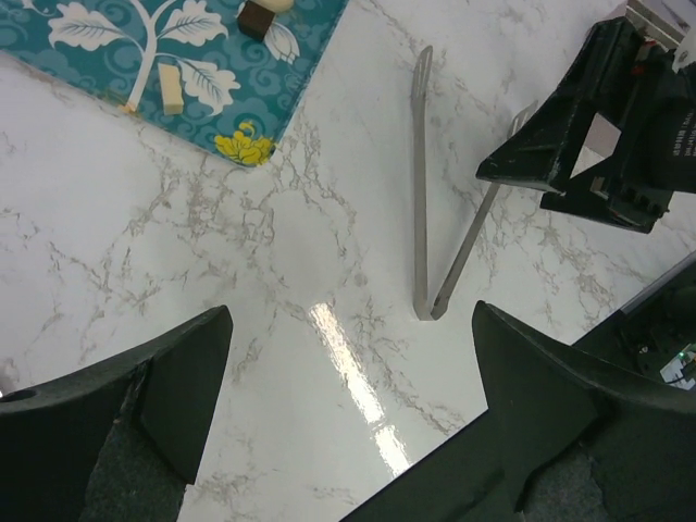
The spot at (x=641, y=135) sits 24.9 centimeters from the camera.
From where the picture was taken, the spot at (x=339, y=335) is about 37.4 centimeters away.
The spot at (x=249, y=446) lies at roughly 33.4 centimeters from the camera.
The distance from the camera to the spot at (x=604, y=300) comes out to 48.4 centimeters.
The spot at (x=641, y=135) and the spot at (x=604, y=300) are 28.8 centimeters apart.
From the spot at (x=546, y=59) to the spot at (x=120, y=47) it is 47.4 centimeters.
